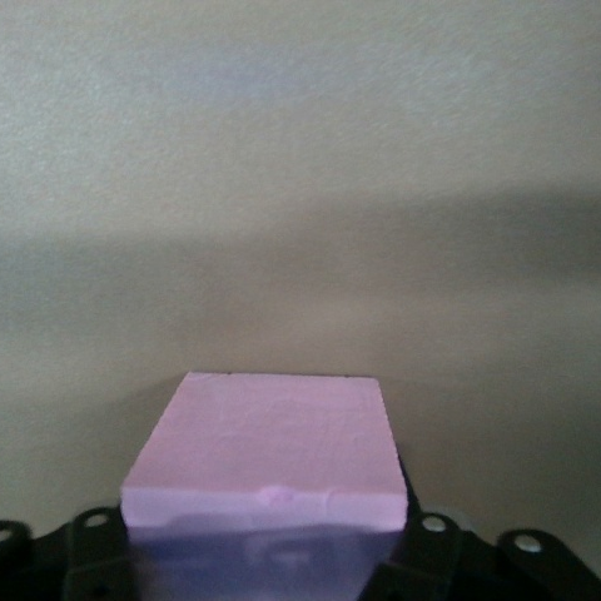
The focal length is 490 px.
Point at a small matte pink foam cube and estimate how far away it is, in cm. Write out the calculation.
Position in the image: (249, 451)
Endpoints: (139, 455), (396, 450)
Apparent size = sqrt((396 - 139)^2 + (455 - 450)^2) = 257 px
True size: about 6.2 cm
Distance from the camera = focal length * true size / apparent size = 490 * 6.2 / 257 = 11.8 cm
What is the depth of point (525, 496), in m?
0.171
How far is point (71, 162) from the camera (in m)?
0.140
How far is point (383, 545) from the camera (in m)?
0.109
